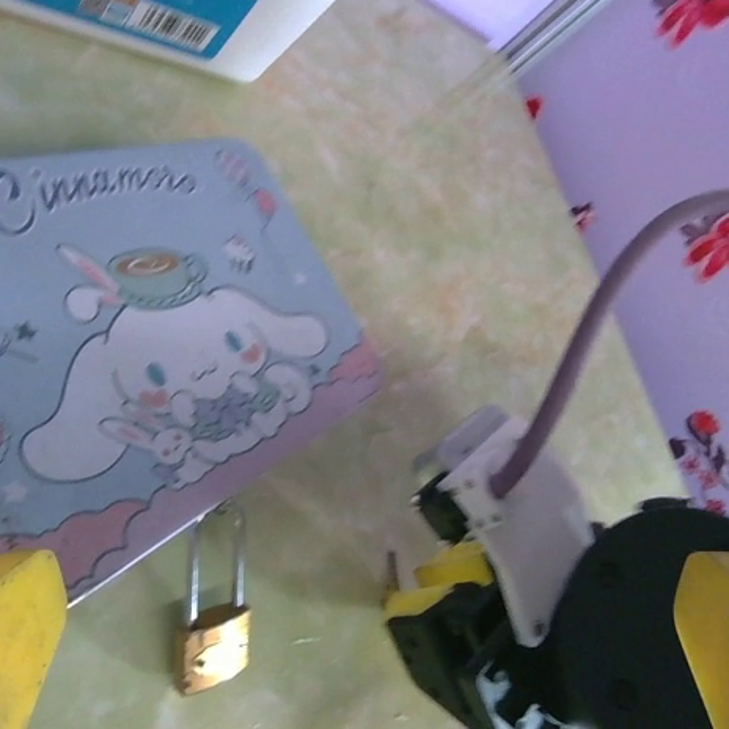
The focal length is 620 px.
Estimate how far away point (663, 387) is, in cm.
72.0
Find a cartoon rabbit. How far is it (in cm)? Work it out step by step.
Position in the image: (181, 352)
Edge pixels: (74, 358), (309, 403)
Size in pixels = sqrt((309 - 74)**2 + (403 - 358)**2) = 239 px
Real size ~ 8.6 cm
Distance = focal length * real size / size in pixels = 620 * 8.6 / 239 = 22.3 cm
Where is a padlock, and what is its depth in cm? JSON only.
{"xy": [212, 633], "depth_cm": 23.3}
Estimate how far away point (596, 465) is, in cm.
52.7
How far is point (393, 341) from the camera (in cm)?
41.1
